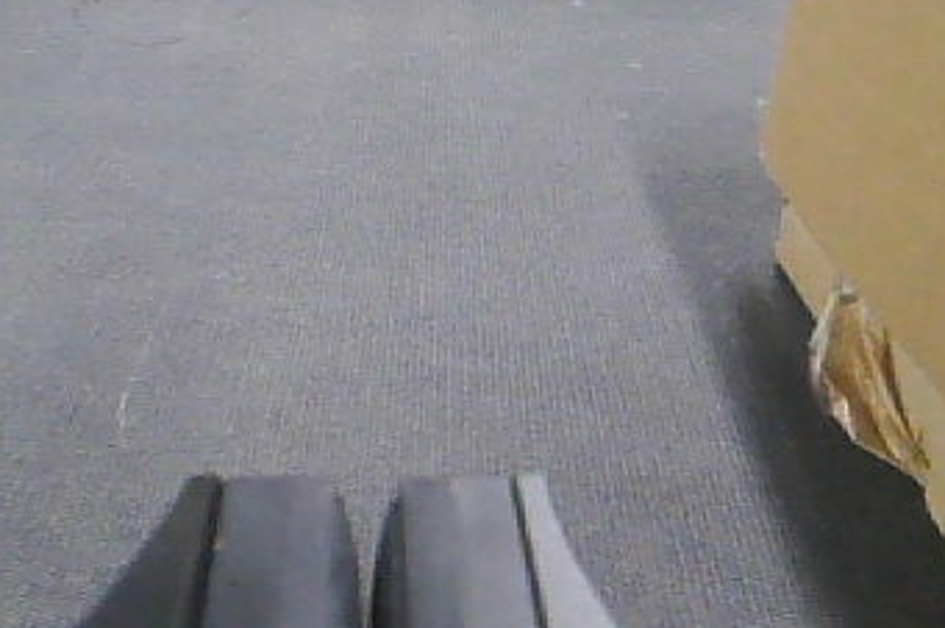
Measured from the camera, the small torn scrap at [854, 382] is 15in away.
The physical length of the small torn scrap at [854, 382] comes to roughly 2in.
